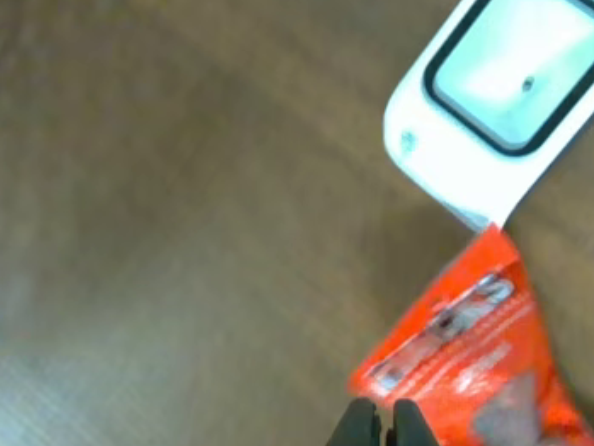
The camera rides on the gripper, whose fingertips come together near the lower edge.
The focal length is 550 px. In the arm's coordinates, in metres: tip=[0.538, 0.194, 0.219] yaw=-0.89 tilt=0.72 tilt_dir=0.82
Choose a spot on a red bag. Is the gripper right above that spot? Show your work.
Red bag: pixel (462, 361)
Where the gripper would land: (429, 397)
Error right in the picture ≈ 0.019 m
Error up in the picture ≈ 0.020 m
Picture right, in the arm's axes = (cos(yaw), sin(yaw)) = (cos(-0.89), sin(-0.89)) = (0.629, -0.777)
Picture up, in the arm's axes = (-sin(yaw), cos(yaw)) = (0.777, 0.629)
Move = error right × picture right + error up × picture up = 0.019 × (0.629, -0.777) + 0.020 × (0.777, 0.629) = (0.027, -0.002) m
New position = tip + move = (0.538, 0.194) + (0.027, -0.002) = (0.565, 0.192) m
Length of the move = √(0.027² + (-0.002)²) = 0.027 m
Lined up (within 0.02 m)? 0.027 ≥ 0.02, so no
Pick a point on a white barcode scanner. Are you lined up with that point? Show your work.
White barcode scanner: pixel (523, 63)
Where the gripper would land: (429, 397)
Error right in the picture ≈ 0.053 m
Error up in the picture ≈ 0.163 m
Picture right, in the arm's axes = (cos(yaw), sin(yaw)) = (cos(-0.89), sin(-0.89)) = (0.629, -0.777)
Picture up, in the arm's axes = (-sin(yaw), cos(yaw)) = (0.777, 0.629)
Move = error right × picture right + error up × picture up = 0.053 × (0.629, -0.777) + 0.163 × (0.777, 0.629) = (0.160, 0.061) m
New position = tip + move = (0.538, 0.194) + (0.160, 0.061) = (0.698, 0.255) m
Length of the move = √(0.160² + 0.061²) = 0.171 m
Lined up (within 0.02 m)? 0.171 ≥ 0.02, so no
